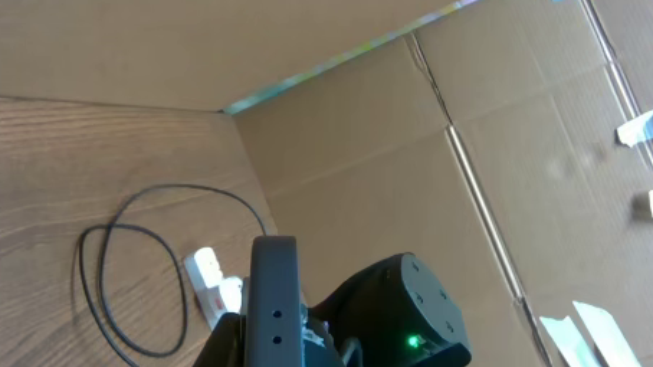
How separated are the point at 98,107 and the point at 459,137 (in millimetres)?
693

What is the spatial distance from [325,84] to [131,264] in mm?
608

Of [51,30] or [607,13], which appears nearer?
[51,30]

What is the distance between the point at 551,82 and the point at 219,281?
2.381ft

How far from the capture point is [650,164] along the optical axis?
35.92 inches

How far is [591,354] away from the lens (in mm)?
970

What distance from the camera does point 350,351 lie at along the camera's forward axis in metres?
0.256

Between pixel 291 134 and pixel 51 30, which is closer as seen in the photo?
pixel 51 30

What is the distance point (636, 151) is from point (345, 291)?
0.850 metres

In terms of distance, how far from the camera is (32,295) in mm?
449

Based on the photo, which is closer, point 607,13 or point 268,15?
point 268,15

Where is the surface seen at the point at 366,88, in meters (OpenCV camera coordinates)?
(0.082, -0.206, 1.023)

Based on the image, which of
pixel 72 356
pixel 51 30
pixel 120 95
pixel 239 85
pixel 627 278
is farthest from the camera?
pixel 627 278

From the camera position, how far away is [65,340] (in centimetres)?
46.7

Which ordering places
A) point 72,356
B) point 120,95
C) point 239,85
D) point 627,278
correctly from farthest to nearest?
1. point 627,278
2. point 239,85
3. point 120,95
4. point 72,356

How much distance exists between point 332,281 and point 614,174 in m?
0.600

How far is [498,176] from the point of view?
3.209 ft

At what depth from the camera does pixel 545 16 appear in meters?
0.927

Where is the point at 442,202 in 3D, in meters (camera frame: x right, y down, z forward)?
(0.238, 0.038, 1.009)

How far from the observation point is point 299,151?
1077mm

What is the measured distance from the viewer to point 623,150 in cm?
92.0

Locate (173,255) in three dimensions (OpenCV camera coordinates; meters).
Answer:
(-0.233, 0.109, 0.691)

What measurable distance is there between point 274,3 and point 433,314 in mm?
440
